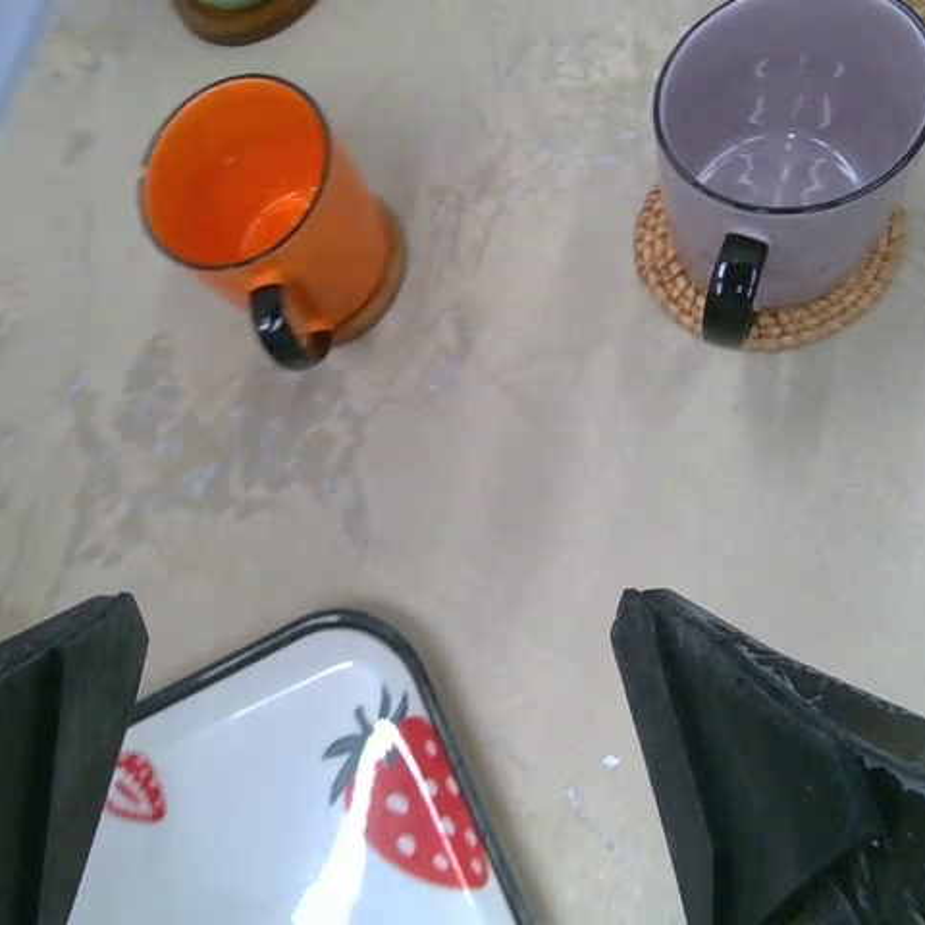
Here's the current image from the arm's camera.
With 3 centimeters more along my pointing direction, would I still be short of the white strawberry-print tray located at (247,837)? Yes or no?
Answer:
yes
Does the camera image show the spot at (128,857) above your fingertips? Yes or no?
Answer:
no
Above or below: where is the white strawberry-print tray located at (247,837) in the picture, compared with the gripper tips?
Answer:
below
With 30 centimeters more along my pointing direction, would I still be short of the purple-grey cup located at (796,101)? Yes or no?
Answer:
no
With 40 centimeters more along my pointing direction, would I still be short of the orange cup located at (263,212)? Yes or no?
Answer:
no
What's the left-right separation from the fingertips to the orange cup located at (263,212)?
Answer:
left 2.7 inches
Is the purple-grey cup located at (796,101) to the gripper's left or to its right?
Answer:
right
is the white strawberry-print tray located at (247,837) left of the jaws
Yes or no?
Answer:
yes
